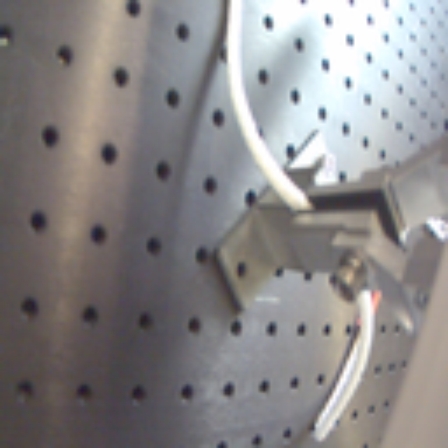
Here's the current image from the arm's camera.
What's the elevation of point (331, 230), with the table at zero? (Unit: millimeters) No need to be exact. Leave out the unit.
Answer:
70
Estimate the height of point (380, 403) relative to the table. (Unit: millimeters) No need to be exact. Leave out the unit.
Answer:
0
